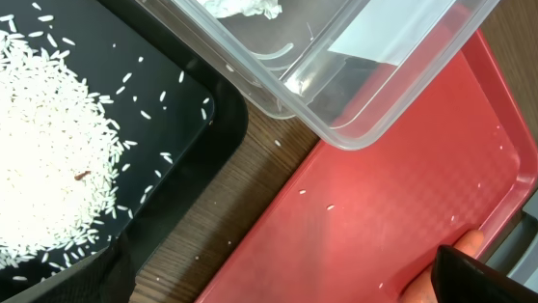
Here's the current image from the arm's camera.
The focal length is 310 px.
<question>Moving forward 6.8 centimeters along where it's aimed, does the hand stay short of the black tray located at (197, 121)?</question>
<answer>Yes.</answer>
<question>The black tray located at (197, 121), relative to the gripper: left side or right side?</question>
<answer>Left, I think.</answer>
